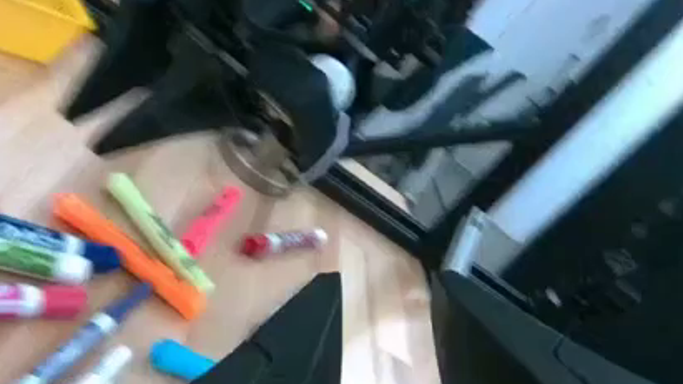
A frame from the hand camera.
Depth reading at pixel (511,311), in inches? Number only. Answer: 3.4
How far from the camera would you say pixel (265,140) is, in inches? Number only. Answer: 23.6
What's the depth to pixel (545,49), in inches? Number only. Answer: 147.3
